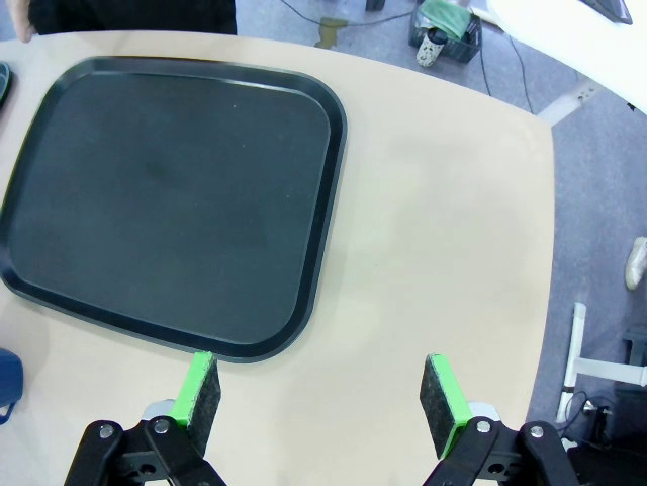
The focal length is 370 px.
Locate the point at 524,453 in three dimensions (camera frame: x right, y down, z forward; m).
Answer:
(0.060, 0.061, 0.087)

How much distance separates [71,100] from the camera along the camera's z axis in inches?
12.28

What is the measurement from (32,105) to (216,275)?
0.323m

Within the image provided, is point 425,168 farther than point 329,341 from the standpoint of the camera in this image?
Yes

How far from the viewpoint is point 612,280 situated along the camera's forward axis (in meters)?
1.281

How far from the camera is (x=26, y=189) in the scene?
294mm

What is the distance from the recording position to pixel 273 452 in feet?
0.946

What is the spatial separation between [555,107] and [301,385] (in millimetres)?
760

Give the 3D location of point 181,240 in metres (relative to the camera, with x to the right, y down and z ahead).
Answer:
(-0.125, -0.010, 0.303)

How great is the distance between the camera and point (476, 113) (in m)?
0.351

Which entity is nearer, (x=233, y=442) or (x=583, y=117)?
(x=233, y=442)

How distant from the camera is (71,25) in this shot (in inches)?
14.75

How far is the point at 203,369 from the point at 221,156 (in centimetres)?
24.2

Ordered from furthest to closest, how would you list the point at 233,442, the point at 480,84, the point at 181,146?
the point at 480,84 > the point at 181,146 > the point at 233,442

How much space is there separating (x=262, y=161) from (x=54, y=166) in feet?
0.750

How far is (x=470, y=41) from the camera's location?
4.227 ft

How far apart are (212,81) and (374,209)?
0.205 m

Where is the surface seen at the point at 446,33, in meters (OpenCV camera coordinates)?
(0.469, -0.841, 1.178)

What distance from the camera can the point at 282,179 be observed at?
12.51 inches

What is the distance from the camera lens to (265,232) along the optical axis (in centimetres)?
31.0

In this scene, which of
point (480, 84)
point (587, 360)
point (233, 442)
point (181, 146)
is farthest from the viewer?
point (480, 84)

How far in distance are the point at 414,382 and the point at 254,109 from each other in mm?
293
